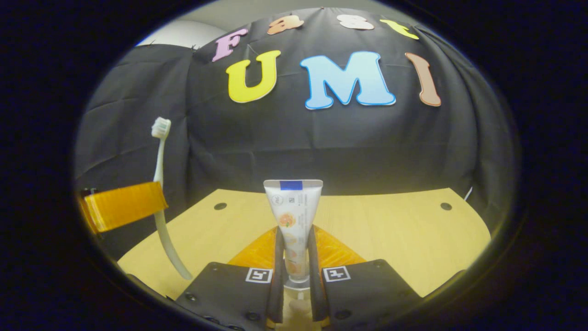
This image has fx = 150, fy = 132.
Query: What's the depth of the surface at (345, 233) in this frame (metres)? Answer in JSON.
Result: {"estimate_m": 0.318}
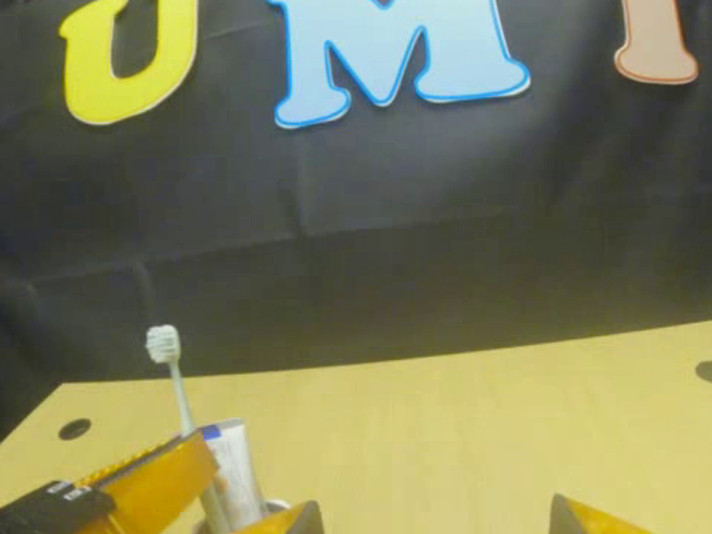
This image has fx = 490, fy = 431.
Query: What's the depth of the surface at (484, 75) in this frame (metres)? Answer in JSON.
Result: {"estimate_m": 0.568}
